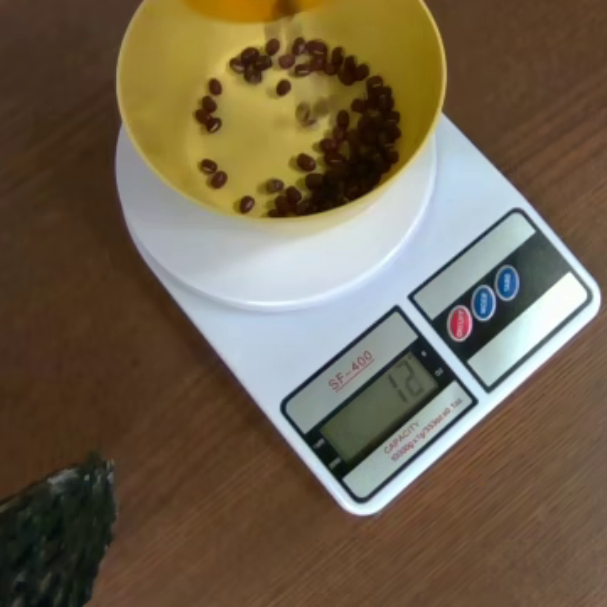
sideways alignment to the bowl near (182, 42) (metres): left: 0.079
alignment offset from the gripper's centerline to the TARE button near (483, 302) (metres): right: 0.048, down: 0.036
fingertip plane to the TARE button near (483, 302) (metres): 0.151
